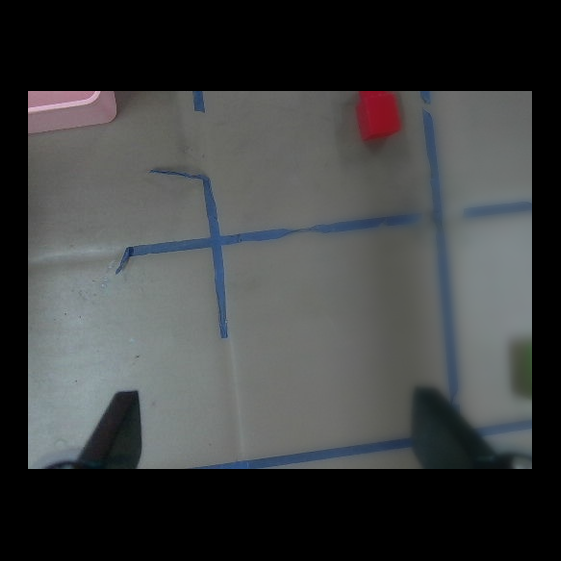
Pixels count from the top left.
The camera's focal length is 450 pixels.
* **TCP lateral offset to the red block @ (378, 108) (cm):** right 12.2
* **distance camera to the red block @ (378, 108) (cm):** 43.8
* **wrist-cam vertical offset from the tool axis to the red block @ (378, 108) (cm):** up 15.3
